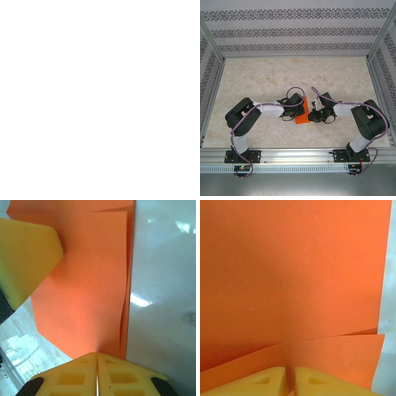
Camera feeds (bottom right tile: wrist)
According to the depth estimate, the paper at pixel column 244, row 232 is 2.9 inches from the camera.
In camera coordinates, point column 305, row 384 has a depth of 3.0 inches.
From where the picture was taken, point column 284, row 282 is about 3.3 inches away.
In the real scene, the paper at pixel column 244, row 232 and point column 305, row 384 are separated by 1.8 inches, point to point.
